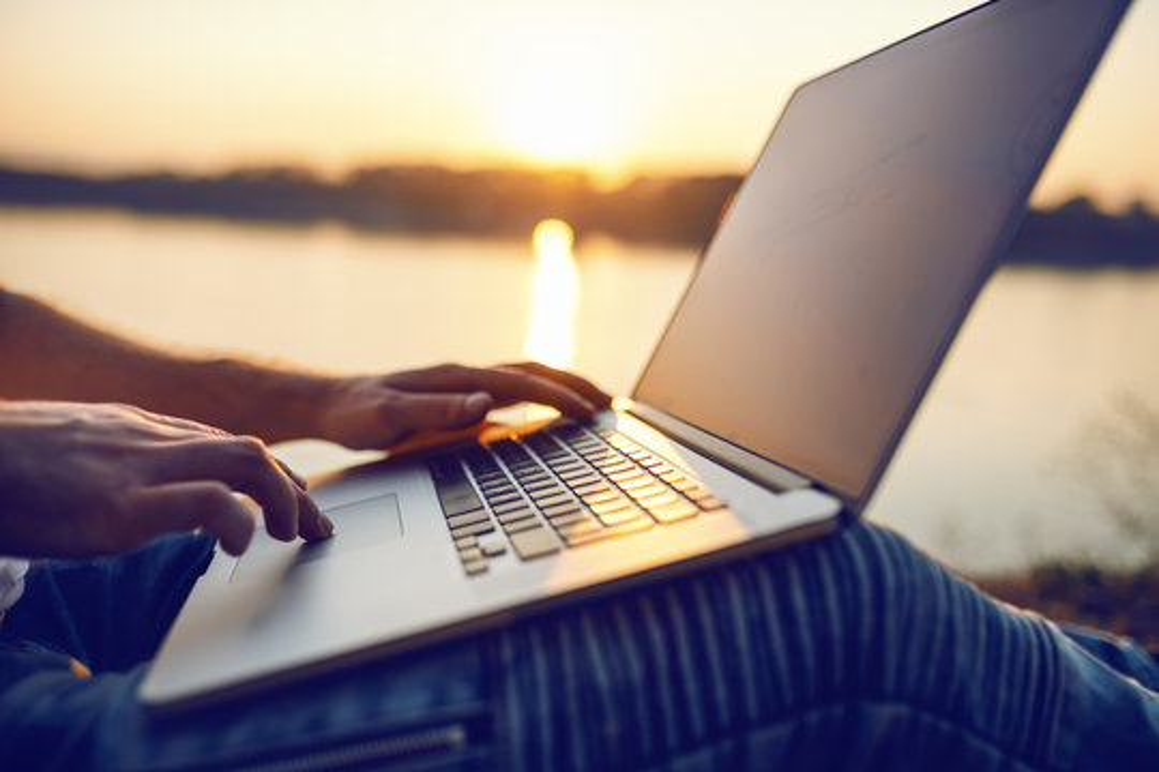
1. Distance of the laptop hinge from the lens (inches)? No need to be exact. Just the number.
18
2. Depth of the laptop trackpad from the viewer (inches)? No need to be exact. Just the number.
15
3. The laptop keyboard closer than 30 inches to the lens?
yes
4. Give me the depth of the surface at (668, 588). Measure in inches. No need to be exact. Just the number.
12
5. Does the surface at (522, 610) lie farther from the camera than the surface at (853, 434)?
no
